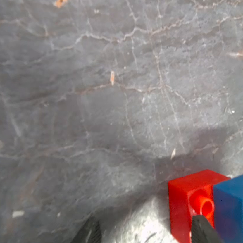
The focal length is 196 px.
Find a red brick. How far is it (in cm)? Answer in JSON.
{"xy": [180, 205], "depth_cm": 10.6}
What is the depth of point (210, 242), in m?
0.07
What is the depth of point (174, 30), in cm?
11.5
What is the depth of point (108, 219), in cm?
10.0
